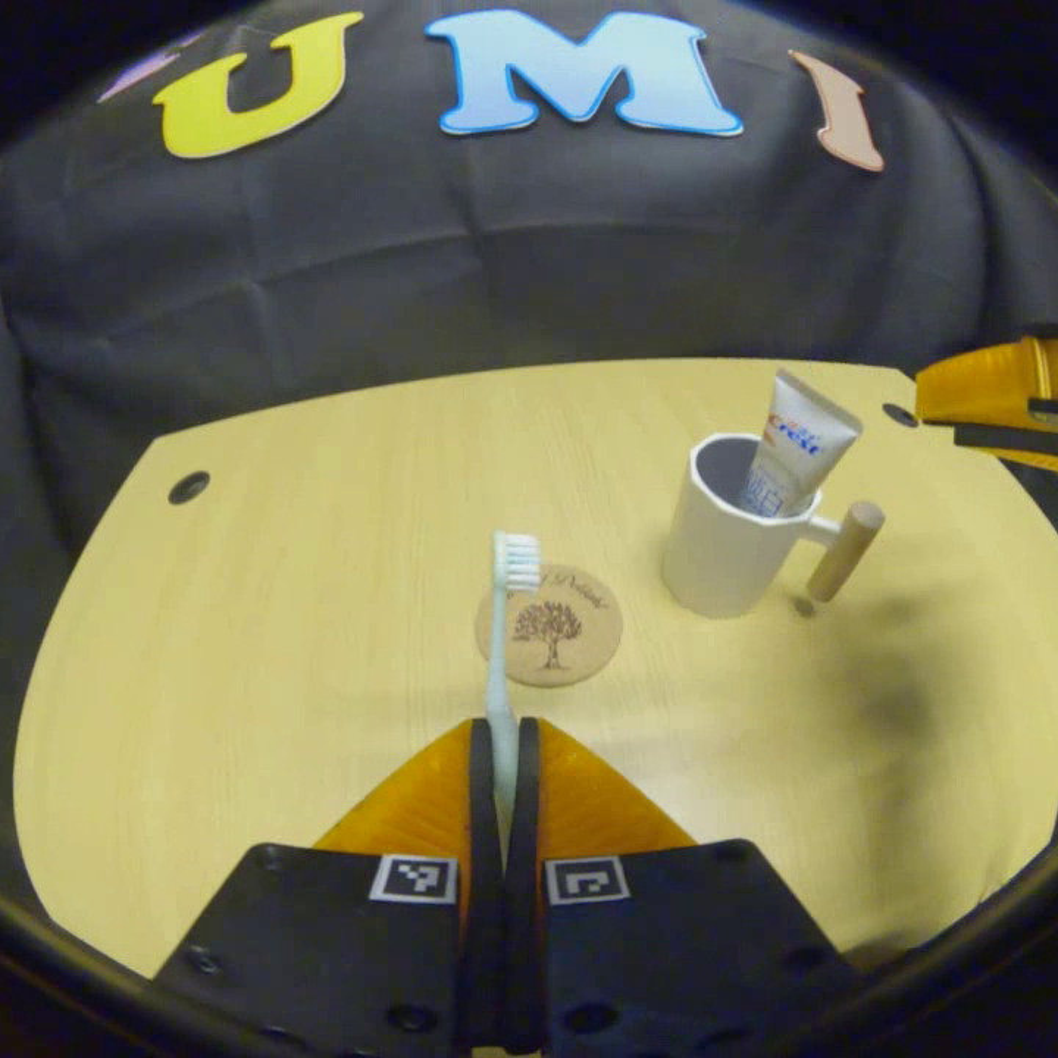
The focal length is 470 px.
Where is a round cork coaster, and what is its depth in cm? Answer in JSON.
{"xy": [560, 619], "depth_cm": 30.2}
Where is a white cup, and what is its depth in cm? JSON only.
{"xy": [723, 553], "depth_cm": 25.1}
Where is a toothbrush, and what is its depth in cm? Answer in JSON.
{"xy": [515, 548], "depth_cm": 15.5}
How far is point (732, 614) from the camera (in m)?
0.288
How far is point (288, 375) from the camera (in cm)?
58.9
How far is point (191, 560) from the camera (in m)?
0.374
